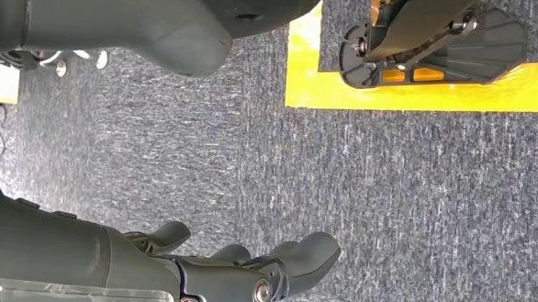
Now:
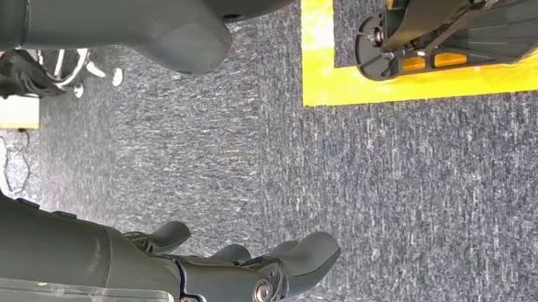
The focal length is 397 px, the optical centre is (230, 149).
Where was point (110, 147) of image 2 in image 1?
[90, 129]
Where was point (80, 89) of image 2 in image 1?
[62, 68]
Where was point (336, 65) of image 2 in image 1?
[320, 69]
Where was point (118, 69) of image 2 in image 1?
[104, 52]
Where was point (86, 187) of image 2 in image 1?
[63, 168]
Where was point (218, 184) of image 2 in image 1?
[195, 176]
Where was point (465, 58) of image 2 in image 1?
[443, 75]
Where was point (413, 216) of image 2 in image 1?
[381, 222]
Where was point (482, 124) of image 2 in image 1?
[452, 139]
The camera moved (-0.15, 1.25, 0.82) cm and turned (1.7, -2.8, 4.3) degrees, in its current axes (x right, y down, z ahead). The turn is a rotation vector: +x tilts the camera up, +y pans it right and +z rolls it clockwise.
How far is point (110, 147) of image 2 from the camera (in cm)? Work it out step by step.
Match in image 1: (90, 129)
Lens distortion: small
With the camera's turn undone = (90, 129) rotated by (-1.7, 2.8, -4.3) degrees = (111, 151)
Parallax in y = 151 - 147 = 4 px, too small to triangulate
Depth ~ 111.5 cm
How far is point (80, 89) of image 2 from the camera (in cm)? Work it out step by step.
Match in image 1: (62, 68)
Lens distortion: small
With the camera's turn undone = (62, 68) rotated by (-1.7, 2.8, -4.3) degrees = (80, 93)
Parallax in y = 93 - 89 = 4 px, too small to triangulate
Depth ~ 120.5 cm
